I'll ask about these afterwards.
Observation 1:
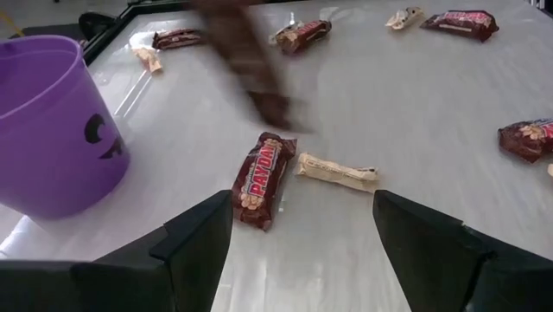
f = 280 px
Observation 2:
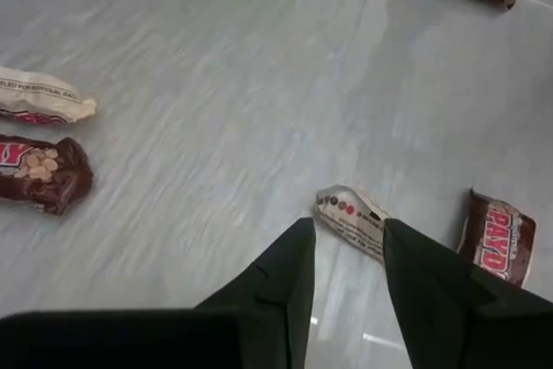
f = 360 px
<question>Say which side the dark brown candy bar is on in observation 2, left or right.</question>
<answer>left</answer>
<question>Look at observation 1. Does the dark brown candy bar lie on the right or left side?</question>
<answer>right</answer>
